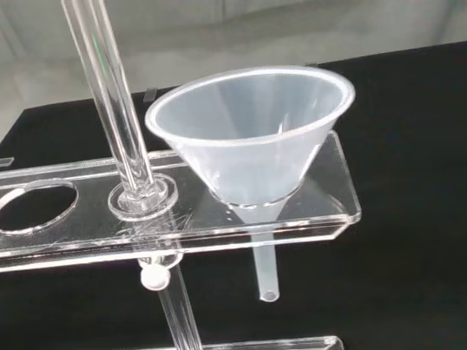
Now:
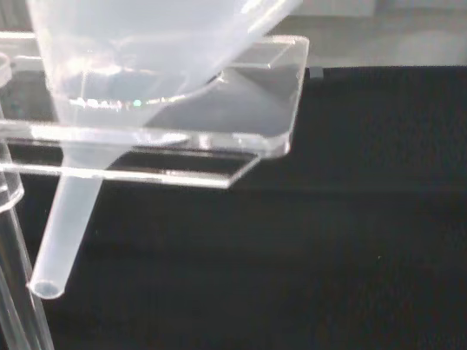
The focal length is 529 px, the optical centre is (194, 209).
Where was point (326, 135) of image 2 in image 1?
hidden
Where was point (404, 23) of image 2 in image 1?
out of view
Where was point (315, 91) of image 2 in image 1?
hidden
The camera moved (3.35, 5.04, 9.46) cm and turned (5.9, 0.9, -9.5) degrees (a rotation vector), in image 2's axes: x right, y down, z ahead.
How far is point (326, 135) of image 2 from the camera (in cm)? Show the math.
Match in image 1: hidden, so can't triangulate
Estimated depth ≈ 53.8 cm
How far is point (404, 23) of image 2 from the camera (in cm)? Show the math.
Match in image 1: out of view, so can't triangulate
Estimated depth ≈ 98.3 cm
